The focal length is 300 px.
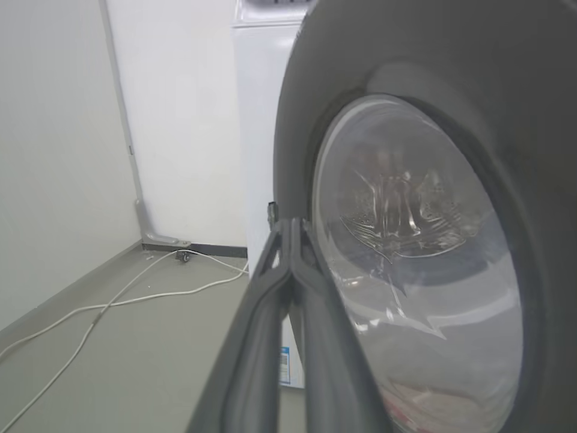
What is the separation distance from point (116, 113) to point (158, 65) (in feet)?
0.801

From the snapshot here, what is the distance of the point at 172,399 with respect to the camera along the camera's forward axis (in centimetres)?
69.1

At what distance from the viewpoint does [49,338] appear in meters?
0.892

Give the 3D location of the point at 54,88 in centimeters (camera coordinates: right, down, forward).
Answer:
(-69.0, -37.8, 86.1)

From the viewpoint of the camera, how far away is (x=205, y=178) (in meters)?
1.176

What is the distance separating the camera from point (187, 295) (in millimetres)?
1063

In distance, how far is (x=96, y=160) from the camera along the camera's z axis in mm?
1042

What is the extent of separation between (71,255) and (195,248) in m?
0.449

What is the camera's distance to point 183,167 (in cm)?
118.0

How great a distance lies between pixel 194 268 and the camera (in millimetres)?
1231

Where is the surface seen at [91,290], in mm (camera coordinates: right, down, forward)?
(-709, 268, 1085)

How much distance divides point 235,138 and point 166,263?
61.1cm

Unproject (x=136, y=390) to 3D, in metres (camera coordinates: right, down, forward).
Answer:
(-0.366, 0.417, 0.720)

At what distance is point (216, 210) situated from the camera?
1226 mm

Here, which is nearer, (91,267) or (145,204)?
(91,267)

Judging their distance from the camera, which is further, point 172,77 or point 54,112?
point 172,77

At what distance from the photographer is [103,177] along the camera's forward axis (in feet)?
3.542

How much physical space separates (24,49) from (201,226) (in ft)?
2.557

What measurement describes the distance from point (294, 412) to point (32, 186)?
3.006 ft

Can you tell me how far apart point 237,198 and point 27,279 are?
0.678 metres

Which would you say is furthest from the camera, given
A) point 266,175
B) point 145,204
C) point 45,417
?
point 145,204

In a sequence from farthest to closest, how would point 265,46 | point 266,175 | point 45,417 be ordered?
1. point 45,417
2. point 266,175
3. point 265,46

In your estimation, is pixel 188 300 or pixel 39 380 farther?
pixel 188 300
